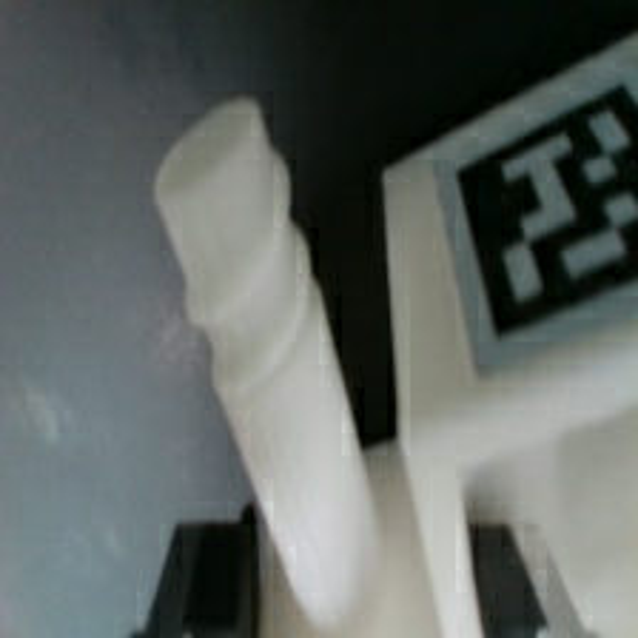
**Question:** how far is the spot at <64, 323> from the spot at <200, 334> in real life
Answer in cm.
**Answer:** Approximately 2.6 centimetres.

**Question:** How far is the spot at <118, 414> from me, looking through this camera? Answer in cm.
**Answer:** 9.1 centimetres.

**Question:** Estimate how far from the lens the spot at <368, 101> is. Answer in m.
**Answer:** 0.067 metres from the camera.

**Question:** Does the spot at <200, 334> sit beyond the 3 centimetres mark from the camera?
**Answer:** Yes

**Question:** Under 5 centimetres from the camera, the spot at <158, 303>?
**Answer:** No

